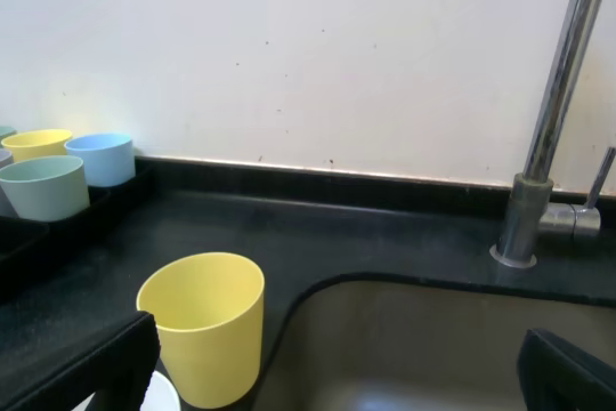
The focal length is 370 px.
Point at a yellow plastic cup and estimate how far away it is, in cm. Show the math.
Pixel: (201, 296)
Edge pixels: (184, 258), (247, 391)
Span in pixels = √((247 − 184)² + (391 − 258)²) = 147 px
Physical span ≈ 10.0 cm
Distance = focal length × physical span ÷ span in pixels = 370 × 10.0 ÷ 147 = 25.2 cm
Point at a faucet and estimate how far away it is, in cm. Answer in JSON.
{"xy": [536, 216], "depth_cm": 37.0}
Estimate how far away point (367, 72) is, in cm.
44.4
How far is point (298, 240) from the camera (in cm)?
43.3
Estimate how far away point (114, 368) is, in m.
0.078
